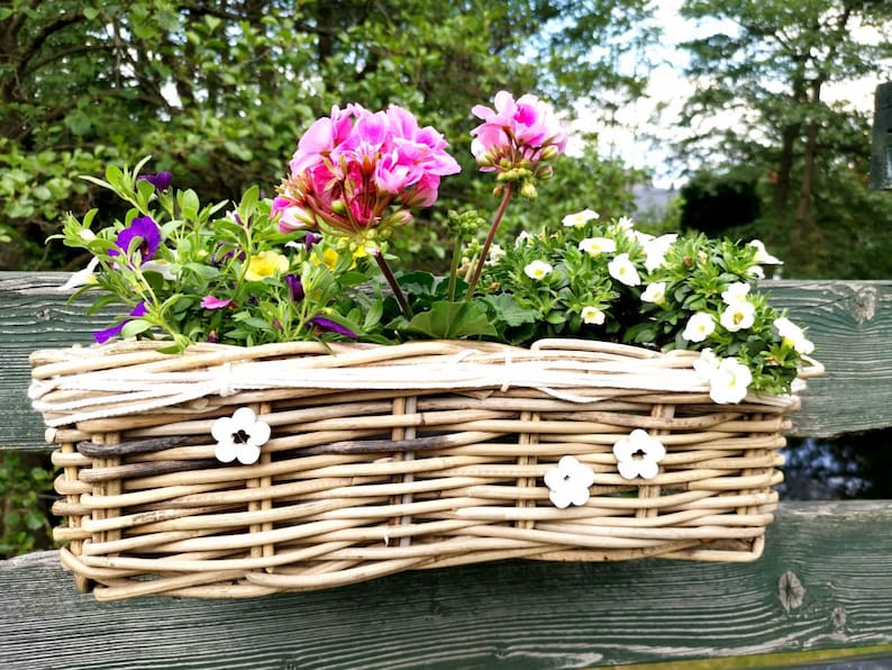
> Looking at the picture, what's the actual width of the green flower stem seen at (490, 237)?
0.6 centimetres
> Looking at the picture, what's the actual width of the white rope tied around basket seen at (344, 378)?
1.6 centimetres
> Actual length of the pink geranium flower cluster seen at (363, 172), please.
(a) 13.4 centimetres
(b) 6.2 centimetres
a
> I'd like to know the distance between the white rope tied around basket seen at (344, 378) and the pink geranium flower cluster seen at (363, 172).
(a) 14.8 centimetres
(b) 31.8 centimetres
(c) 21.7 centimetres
a
